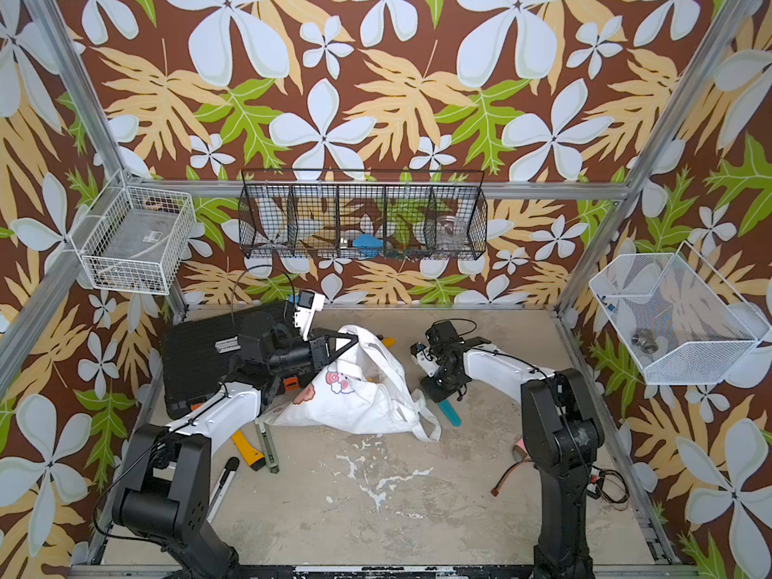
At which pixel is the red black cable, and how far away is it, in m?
(509, 470), 0.910 m
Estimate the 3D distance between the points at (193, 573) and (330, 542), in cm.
29.4
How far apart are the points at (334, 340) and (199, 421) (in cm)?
32.0
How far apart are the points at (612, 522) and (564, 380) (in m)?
0.476
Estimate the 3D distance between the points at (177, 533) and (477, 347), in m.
0.572
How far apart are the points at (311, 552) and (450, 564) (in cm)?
27.6
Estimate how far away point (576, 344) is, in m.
1.209
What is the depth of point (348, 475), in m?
0.902
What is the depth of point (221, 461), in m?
0.925
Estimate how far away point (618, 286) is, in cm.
102.1
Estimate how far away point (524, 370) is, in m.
0.629
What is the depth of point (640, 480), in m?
0.945
